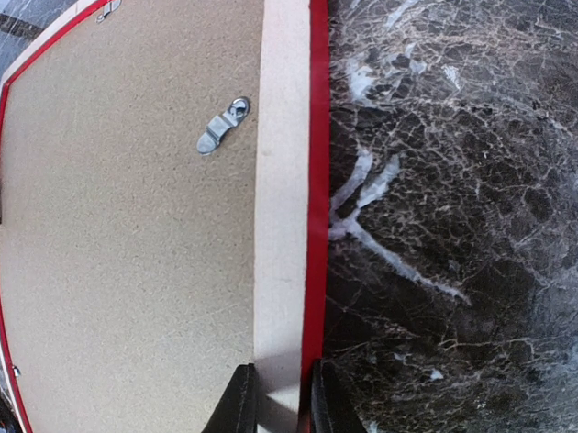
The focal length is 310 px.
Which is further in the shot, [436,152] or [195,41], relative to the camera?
[195,41]

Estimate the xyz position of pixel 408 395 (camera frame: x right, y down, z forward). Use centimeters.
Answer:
(4.0, 6.0, 8.8)

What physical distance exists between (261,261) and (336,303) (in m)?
0.03

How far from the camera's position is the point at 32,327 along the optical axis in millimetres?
174

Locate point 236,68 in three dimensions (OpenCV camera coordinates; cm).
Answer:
(-1.9, -5.4, 10.5)

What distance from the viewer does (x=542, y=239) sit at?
7.3 centimetres

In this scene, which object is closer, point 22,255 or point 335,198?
point 335,198

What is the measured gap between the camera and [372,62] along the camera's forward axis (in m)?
0.09

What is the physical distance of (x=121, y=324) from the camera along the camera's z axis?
0.420 ft

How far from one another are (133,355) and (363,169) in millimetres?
129

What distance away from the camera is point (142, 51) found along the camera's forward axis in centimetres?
12.5

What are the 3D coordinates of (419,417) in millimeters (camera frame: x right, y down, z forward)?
(45, 69, 86)

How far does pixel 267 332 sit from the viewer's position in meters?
0.09

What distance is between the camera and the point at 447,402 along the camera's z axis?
8.3 centimetres

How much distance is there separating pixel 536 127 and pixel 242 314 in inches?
4.54

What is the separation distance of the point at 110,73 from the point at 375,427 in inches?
7.81

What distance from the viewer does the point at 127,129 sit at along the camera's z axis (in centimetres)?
12.5

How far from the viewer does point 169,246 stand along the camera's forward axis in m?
0.12

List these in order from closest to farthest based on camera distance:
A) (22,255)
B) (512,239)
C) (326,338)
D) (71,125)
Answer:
(512,239)
(326,338)
(71,125)
(22,255)

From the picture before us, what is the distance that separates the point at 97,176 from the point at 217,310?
90 mm

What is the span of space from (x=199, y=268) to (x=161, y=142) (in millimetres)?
53

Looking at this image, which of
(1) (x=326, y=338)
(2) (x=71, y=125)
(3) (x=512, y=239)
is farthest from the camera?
(2) (x=71, y=125)
